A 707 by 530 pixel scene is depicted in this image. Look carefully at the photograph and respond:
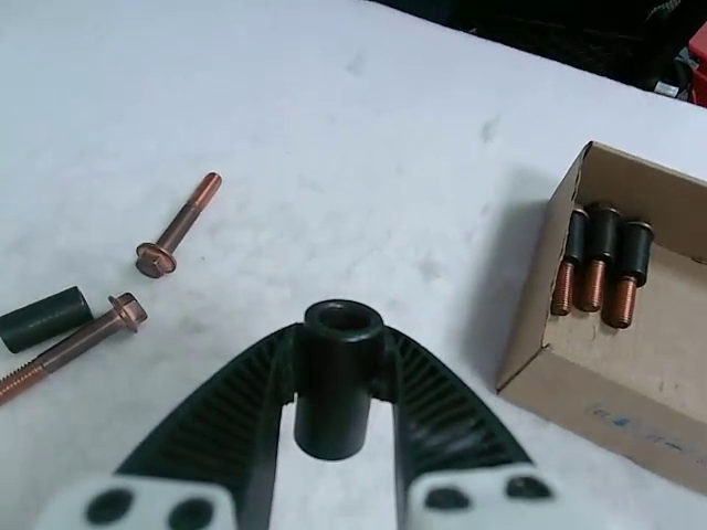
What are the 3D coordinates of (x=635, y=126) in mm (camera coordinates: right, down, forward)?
(208, -106, 383)

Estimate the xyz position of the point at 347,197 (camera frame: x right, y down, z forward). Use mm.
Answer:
(-10, -42, 305)

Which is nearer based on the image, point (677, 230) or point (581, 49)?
point (677, 230)

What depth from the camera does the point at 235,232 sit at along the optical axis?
28.0 centimetres

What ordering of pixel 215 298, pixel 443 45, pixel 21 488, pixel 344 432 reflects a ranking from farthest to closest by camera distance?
pixel 443 45 > pixel 215 298 > pixel 21 488 > pixel 344 432

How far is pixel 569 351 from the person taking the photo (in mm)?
256

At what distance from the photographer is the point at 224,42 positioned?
38.9 cm

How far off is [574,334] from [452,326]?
6.5 cm

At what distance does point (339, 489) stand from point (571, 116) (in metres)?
0.32

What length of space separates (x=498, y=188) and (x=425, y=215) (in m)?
0.06

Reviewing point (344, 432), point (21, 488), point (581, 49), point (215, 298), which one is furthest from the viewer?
point (581, 49)

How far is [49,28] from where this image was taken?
0.38 metres

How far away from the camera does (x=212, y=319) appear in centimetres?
24.7

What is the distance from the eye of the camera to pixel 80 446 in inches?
8.14

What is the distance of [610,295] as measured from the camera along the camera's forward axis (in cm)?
27.4

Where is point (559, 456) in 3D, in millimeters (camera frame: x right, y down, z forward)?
(88, 86, 225)

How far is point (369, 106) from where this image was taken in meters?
0.36

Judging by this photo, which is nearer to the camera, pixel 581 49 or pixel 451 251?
pixel 451 251

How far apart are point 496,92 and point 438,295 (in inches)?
7.97

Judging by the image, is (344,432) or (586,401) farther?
(586,401)

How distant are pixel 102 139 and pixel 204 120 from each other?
63mm

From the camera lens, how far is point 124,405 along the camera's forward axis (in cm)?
21.8

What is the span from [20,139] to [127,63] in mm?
96
